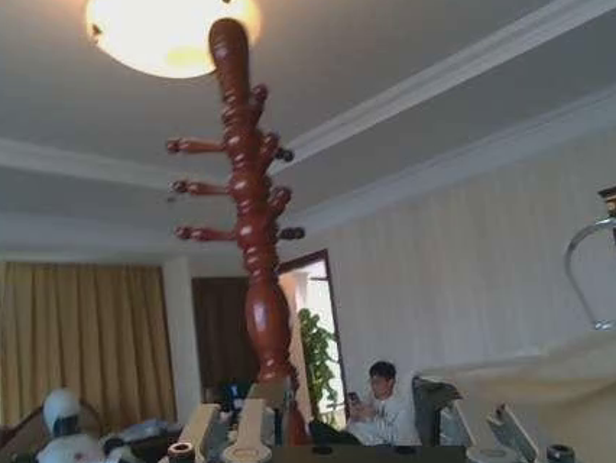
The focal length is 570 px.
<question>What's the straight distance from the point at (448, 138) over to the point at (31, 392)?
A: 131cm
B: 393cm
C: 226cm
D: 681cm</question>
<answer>B</answer>
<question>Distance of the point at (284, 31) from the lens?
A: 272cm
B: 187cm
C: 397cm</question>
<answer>A</answer>
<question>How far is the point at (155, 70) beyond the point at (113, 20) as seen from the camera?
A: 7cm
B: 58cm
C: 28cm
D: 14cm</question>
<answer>C</answer>
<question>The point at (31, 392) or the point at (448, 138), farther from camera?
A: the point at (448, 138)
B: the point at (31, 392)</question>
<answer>B</answer>
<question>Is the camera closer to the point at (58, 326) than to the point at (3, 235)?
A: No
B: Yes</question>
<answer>A</answer>
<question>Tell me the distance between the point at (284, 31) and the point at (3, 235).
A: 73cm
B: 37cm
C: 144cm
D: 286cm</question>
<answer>D</answer>
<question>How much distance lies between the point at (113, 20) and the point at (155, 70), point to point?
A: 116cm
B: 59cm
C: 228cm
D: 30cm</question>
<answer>D</answer>
